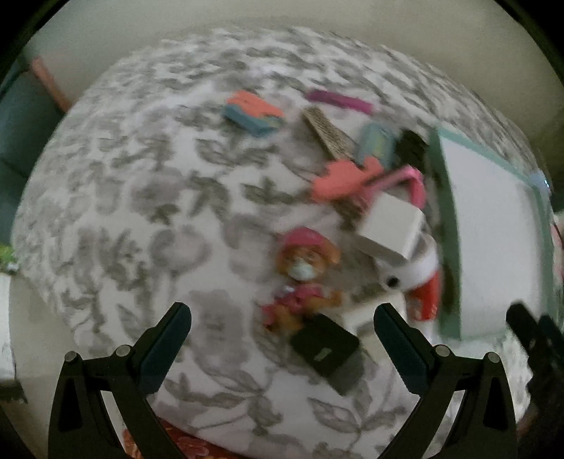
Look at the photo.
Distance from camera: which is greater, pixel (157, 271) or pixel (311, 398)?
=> Pixel (157, 271)
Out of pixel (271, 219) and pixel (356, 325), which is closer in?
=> Pixel (356, 325)
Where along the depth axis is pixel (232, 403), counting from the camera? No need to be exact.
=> 145 millimetres
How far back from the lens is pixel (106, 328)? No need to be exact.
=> 162 millimetres
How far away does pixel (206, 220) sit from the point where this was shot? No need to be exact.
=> 188 millimetres
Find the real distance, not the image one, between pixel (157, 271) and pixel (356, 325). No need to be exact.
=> 176 millimetres
